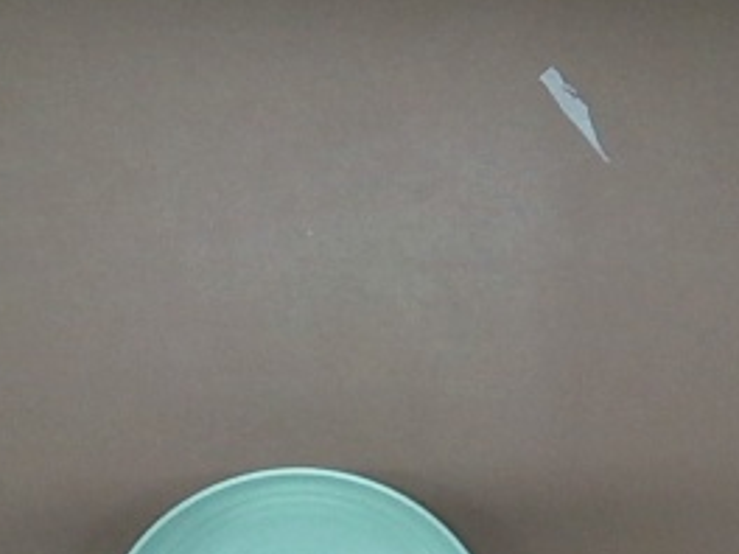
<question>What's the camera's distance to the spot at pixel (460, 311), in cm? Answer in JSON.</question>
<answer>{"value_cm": 54}</answer>
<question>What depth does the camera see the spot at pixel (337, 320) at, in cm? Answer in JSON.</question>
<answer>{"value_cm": 54}</answer>
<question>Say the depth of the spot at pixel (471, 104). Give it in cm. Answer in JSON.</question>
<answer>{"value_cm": 55}</answer>
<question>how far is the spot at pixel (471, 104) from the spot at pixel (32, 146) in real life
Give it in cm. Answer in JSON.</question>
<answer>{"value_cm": 22}</answer>
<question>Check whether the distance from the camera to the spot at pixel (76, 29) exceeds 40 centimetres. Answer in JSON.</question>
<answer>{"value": true}</answer>
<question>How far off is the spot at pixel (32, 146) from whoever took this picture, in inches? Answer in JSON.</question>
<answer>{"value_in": 21}</answer>
